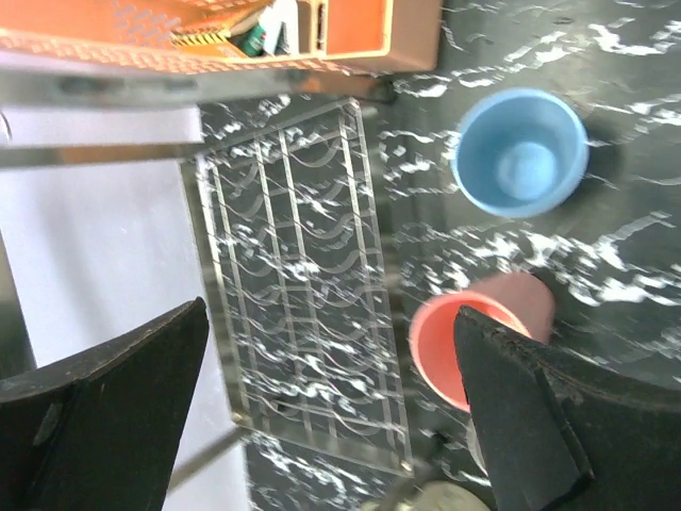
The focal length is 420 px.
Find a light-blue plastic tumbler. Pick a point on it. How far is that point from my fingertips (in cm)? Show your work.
Where the fingertips would meet: pixel (327, 311), depth: about 14.9 cm
Light-blue plastic tumbler: pixel (521, 159), depth: about 35.2 cm
Ahead = object depth - fingertip depth = 35.2 - 14.9 = 20.3 cm
Right of the fingertips: about 16.2 cm
Down from the fingertips: about -10.3 cm
Distance = sqrt(ahead^2 + right^2 + down^2) = sqrt(20.3^2 + 16.2^2 + (-10.3)^2) = 27.9 cm
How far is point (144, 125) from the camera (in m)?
0.569
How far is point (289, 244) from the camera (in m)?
0.546
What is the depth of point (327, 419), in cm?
57.3
